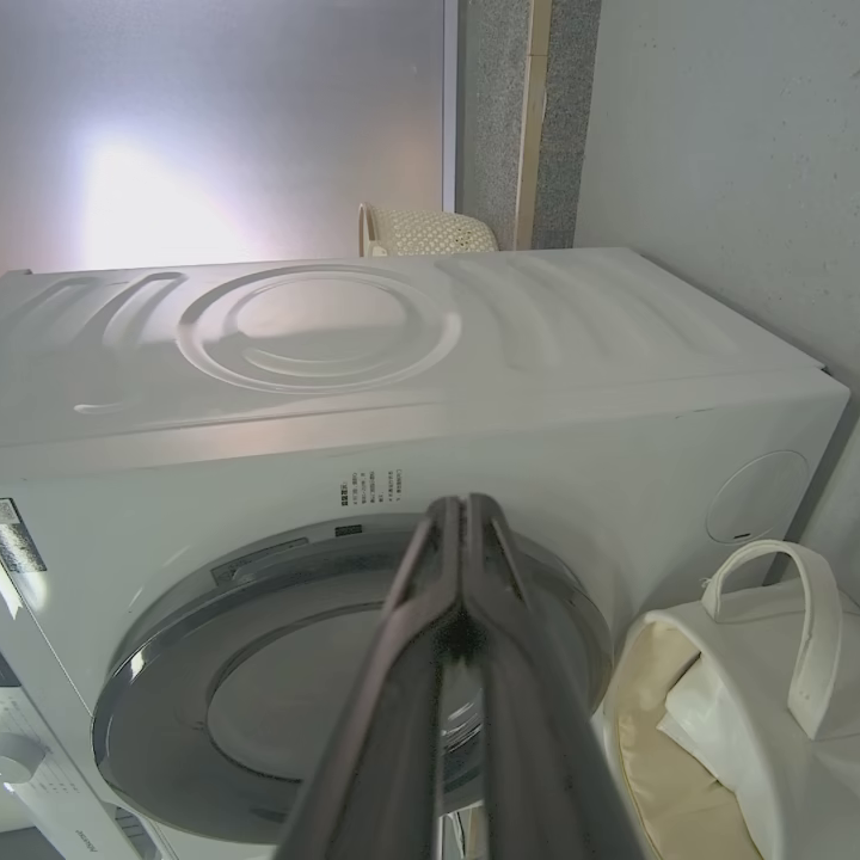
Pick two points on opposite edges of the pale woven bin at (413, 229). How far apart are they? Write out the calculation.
Real span ≈ 21.1 cm
Opposite edges: (358, 229), (489, 229)
Span in the image = 489 - 358 = 131 px
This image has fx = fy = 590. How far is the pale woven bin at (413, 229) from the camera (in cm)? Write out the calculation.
Depth = focal length * real span / span in the image = 590 * 21.1 / 131 = 95.0 cm
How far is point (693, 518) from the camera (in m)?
0.51
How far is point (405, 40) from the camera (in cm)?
103.7
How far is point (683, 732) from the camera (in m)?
0.58
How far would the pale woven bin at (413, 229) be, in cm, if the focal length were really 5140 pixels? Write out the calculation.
Depth = focal length * real span / span in the image = 5140 * 21.1 / 131 = 827.9 cm
